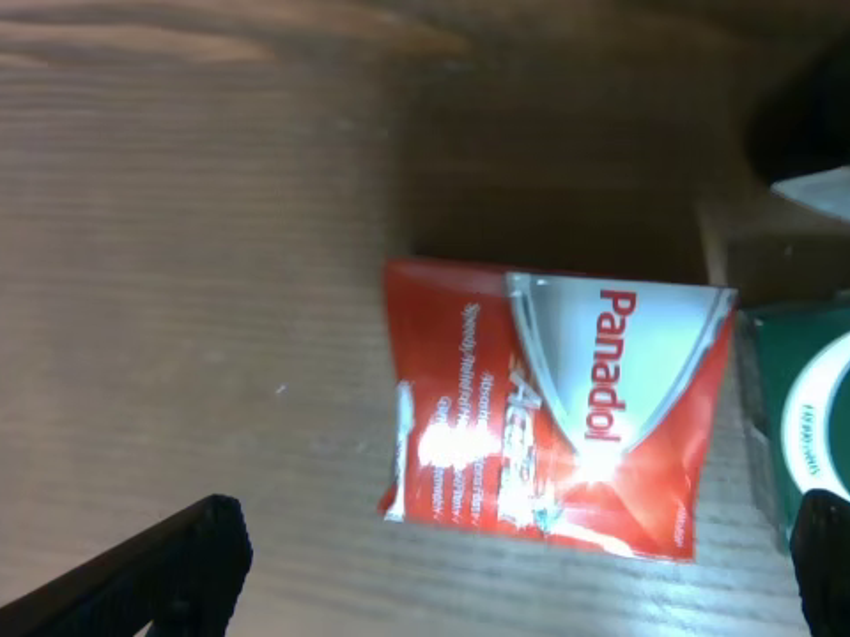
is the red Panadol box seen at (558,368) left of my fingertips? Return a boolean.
False
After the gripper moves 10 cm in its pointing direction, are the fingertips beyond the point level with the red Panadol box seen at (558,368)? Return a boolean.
True
